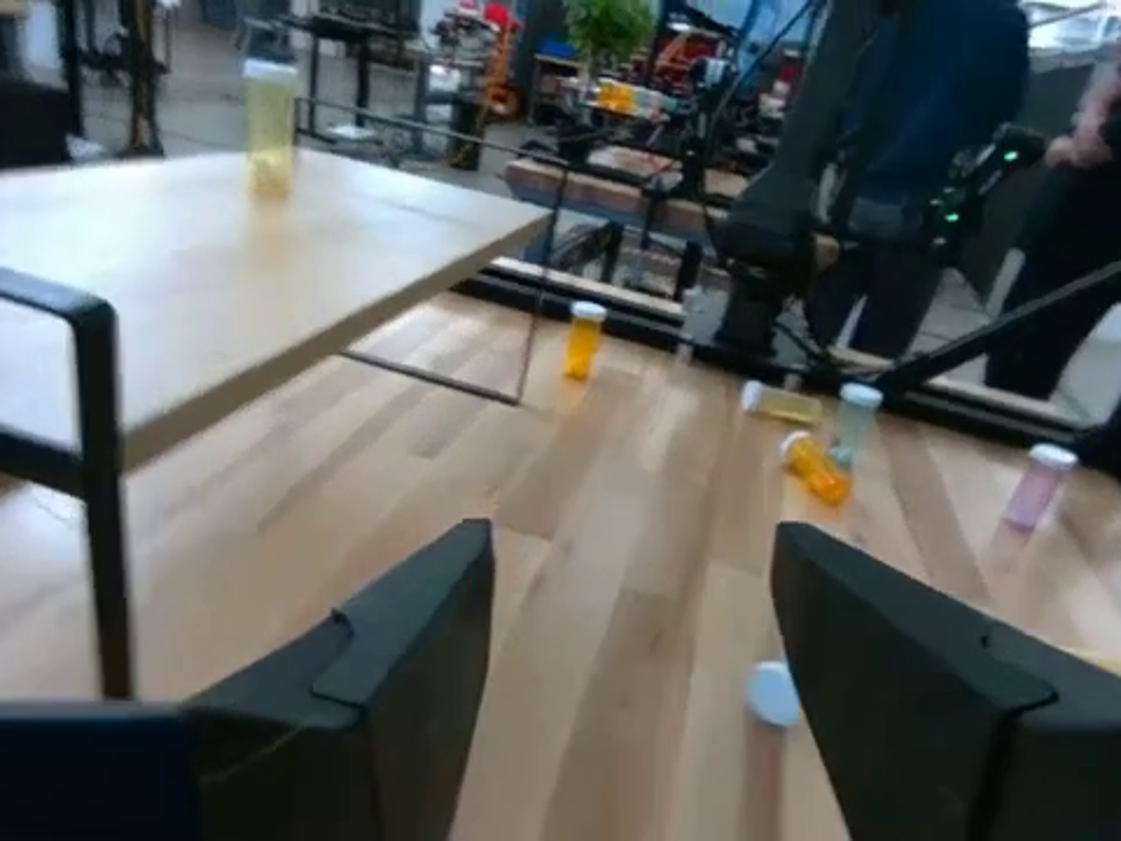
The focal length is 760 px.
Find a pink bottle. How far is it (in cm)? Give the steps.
Position in the image: (1054, 463)
Edge pixels: (1023, 528), (1058, 446)
Apparent size = sqrt((1058 - 1023)^2 + (528 - 446)^2) = 89 px
Physical size: about 6.5 cm
Depth = focal length * physical size / apparent size = 760 * 6.5 / 89 = 55.5 cm
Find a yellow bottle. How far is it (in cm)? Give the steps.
Position in the image: (587, 314)
Edge pixels: (578, 376), (591, 302)
Apparent size = sqrt((591 - 578)^2 + (376 - 302)^2) = 75 px
Physical size: about 6.2 cm
Depth = focal length * physical size / apparent size = 760 * 6.2 / 75 = 62.8 cm
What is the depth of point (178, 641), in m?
0.304
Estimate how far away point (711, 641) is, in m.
0.370
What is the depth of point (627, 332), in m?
0.756
